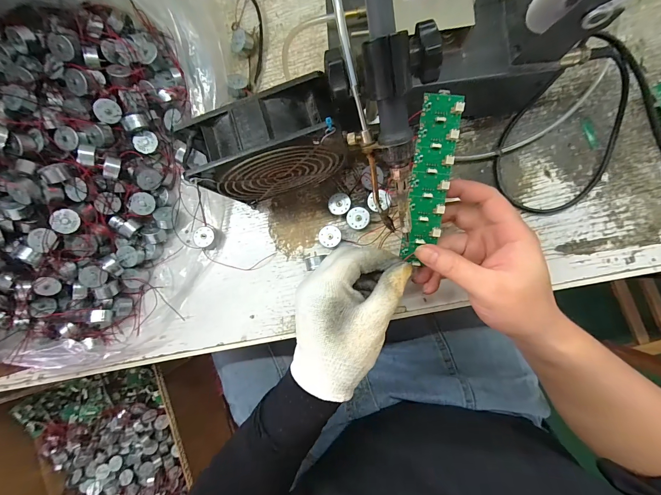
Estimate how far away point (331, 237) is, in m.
0.305
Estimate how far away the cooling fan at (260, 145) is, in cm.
26.8
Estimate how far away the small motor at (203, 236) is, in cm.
32.8
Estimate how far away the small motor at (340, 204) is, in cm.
31.3
